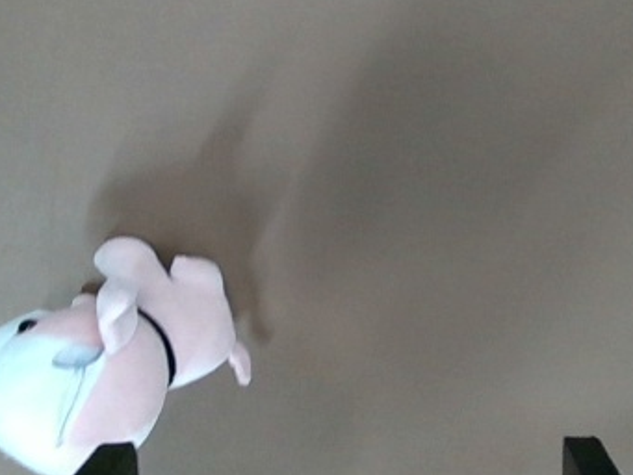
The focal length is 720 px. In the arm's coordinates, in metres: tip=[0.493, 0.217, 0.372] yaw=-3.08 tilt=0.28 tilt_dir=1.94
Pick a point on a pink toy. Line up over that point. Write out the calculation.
Pink toy: at (65, 381)
Spot straight below the gripper: (330, 77)
Offset right in the picture ≈ -0.155 m
Offset up in the picture ≈ -0.130 m
Picture right, in the arm's axes = (cos(yaw), sin(yaw)) = (cos(-3.08), sin(-3.08)) = (-0.998, -0.062)
Picture up, in the arm's axes = (-sin(yaw), cos(yaw)) = (0.062, -0.998)
Move = offset right × picture right + offset up × picture up = -0.155 × (-0.998, -0.062) + (-0.130) × (0.062, -0.998) = (0.147, 0.139) m
Goal = tip + move = (0.493, 0.217) + (0.147, 0.139) = (0.640, 0.356) m
Distance to move = √(0.147² + 0.139²) = 0.202 m
Lined up already (within 0.02 m)? 0.202 ≥ 0.02, so no
